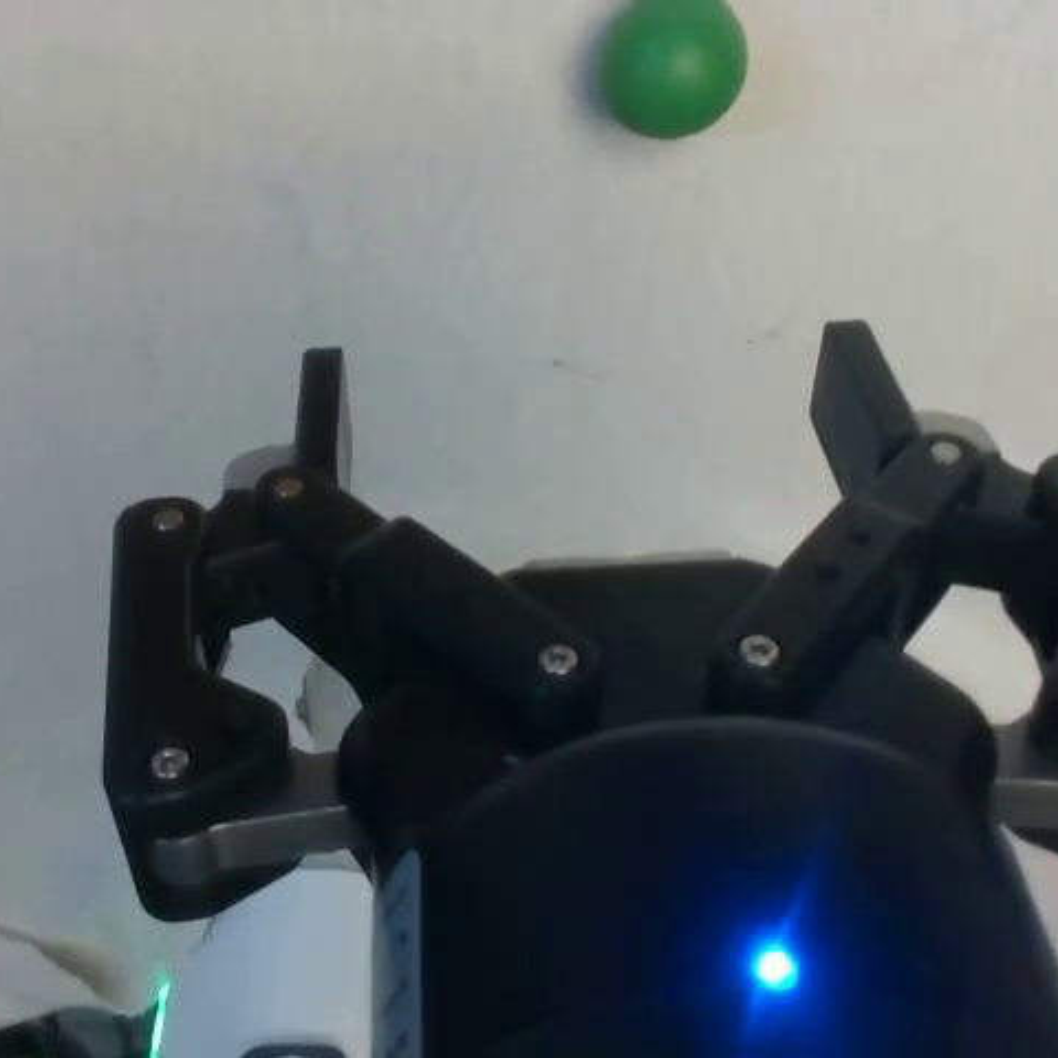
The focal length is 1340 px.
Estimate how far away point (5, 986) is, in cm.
70.2
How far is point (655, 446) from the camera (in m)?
0.511
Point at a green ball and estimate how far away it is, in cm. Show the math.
Position in the image: (673, 54)
Opposite edges: (602, 69), (746, 69)
Size in pixels = 746 - 602 = 144 px
Actual size ≈ 4.2 cm
Distance from the camera = focal length × actual size / size in pixels = 1340 × 4.2 / 144 = 39.1 cm
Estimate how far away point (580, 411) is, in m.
0.503
